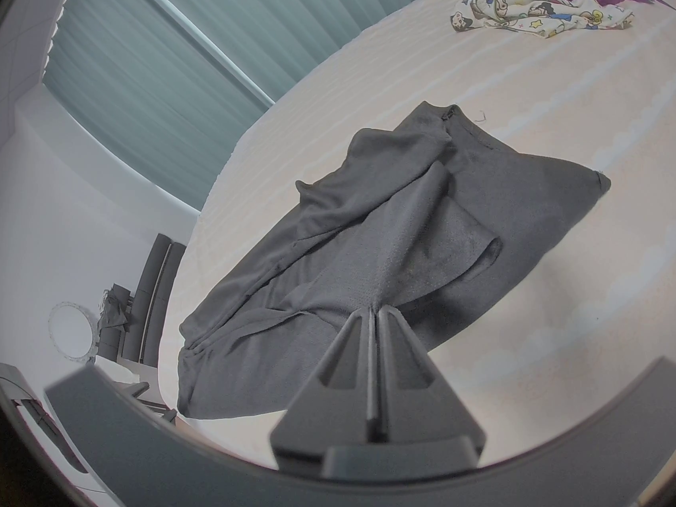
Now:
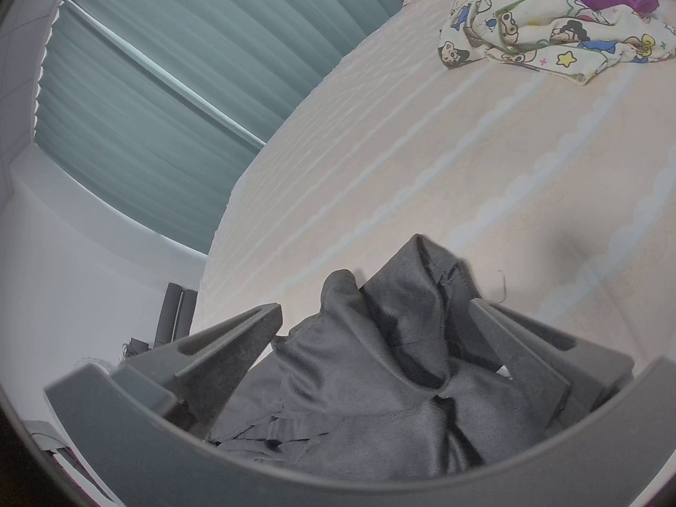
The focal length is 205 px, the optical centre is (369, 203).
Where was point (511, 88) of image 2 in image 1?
[497, 39]
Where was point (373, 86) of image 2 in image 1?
[394, 45]
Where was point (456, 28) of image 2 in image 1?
[465, 3]
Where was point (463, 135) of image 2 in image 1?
[461, 61]
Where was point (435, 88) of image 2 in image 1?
[445, 42]
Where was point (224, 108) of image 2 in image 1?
[242, 64]
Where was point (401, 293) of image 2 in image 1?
[416, 123]
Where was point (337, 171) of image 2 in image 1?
[361, 94]
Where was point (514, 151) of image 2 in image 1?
[492, 65]
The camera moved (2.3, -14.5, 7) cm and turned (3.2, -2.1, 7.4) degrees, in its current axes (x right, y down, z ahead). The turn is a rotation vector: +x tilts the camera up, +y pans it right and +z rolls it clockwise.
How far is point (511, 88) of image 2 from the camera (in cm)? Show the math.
Match in image 1: (497, 39)
Lens distortion: too large to triangulate
Depth: about 17.7 cm
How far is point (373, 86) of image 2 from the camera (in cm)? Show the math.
Match in image 1: (394, 45)
Lens distortion: too large to triangulate
Depth: about 43.0 cm
